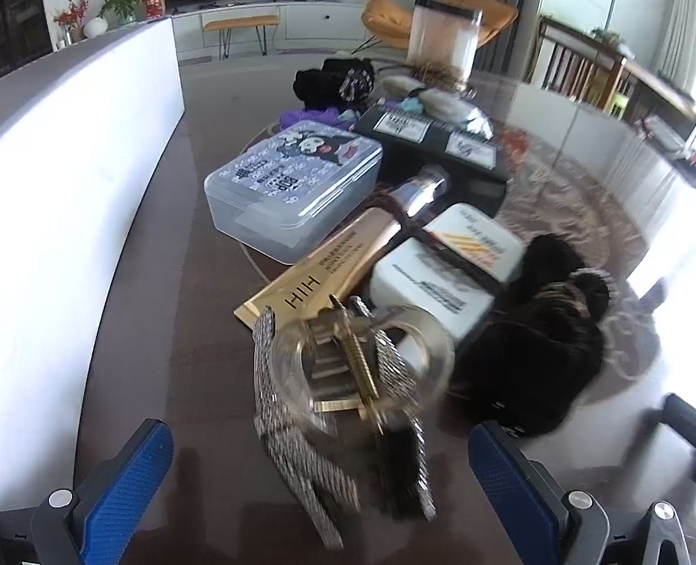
Question: What distance separates pixel column 577, row 86 from the camera, in metres?
Answer: Approximately 1.731m

Question: Measure the hair clip at pixel column 361, row 366 to pixel column 577, row 86, straight line. I need it in metres.
Answer: Approximately 2.629m

Question: Could you estimate how far the hair clip at pixel column 361, row 366 is from the camera, in metres?
Answer: Approximately 0.090m

Question: What is the distance between pixel column 339, row 451 and pixel column 524, row 443, measured point to point, in metres?
Answer: Approximately 0.080m

Question: How far back from the lens is pixel column 172, row 208, in metres?
Answer: Approximately 0.197m

Question: More than 0.09m between the camera and pixel column 118, row 79? Yes or no?
Answer: Yes

Question: Please tell me the depth of pixel column 104, row 155 as seen from the camera. I need it in metres.
Answer: Approximately 0.145m

